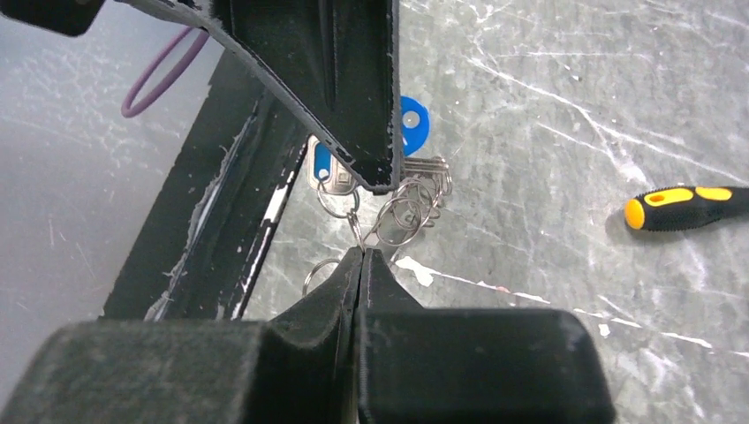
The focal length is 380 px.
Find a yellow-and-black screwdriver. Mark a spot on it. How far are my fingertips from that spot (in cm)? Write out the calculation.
Where the fingertips would meet: pixel (366, 258), depth ~ 14.9 cm
Yellow-and-black screwdriver: pixel (677, 208), depth ~ 24.8 cm
Ahead = object depth - fingertip depth = 24.8 - 14.9 = 9.9 cm
Right of the fingertips ~ 20.0 cm
Down from the fingertips ~ -2.0 cm
Total distance = sqrt(ahead**2 + right**2 + down**2) = sqrt(9.9**2 + 20.0**2 + (-2.0)**2) = 22.4 cm
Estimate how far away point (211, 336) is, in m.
0.03
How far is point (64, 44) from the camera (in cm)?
44.1
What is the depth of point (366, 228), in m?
0.31
